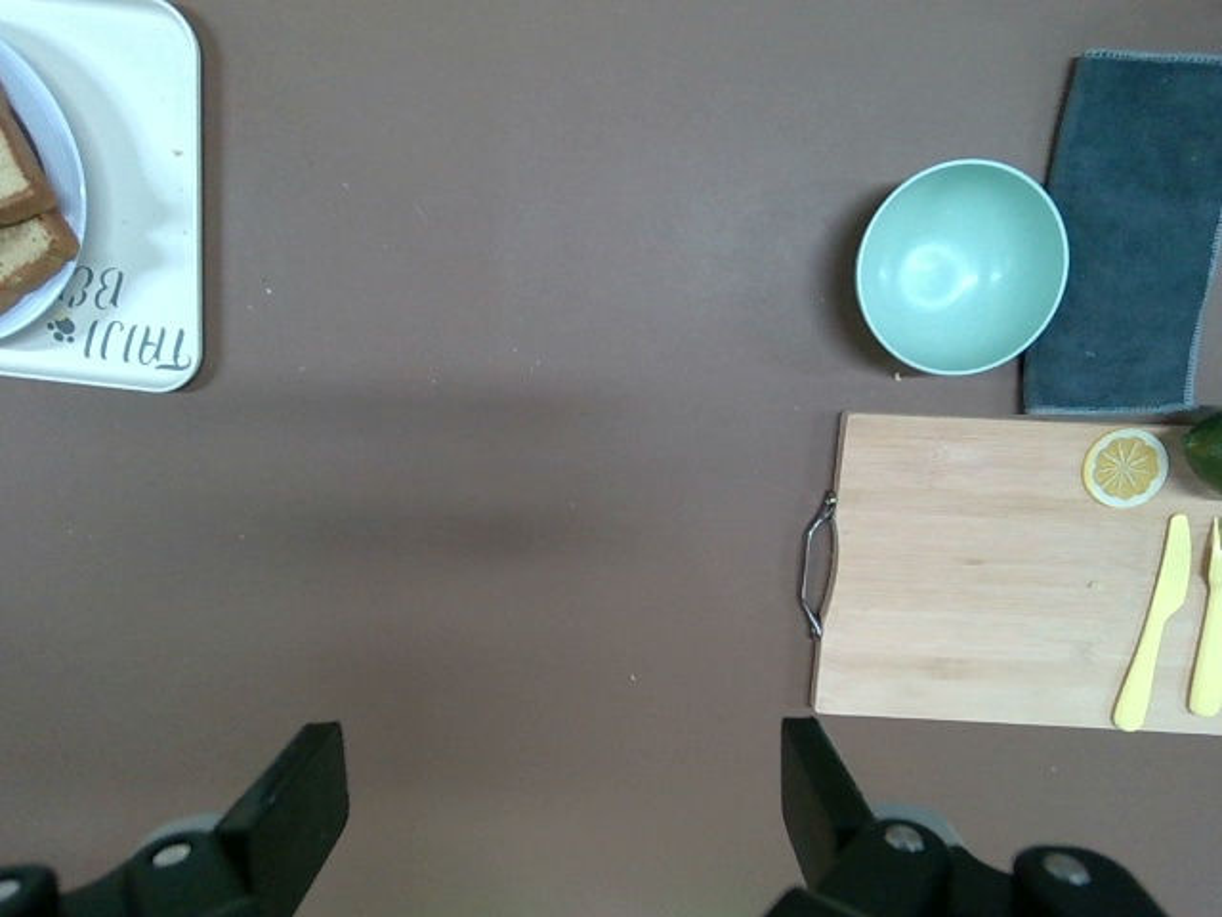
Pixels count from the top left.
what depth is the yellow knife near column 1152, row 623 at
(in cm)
About 55.4 cm.
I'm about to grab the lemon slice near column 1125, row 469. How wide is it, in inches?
The lemon slice near column 1125, row 469: about 2.4 in.
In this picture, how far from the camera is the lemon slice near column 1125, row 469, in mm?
About 529 mm.
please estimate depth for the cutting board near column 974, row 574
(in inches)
Roughly 21.7 in from the viewpoint.
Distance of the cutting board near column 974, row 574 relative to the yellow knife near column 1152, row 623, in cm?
About 14.3 cm, straight-line.
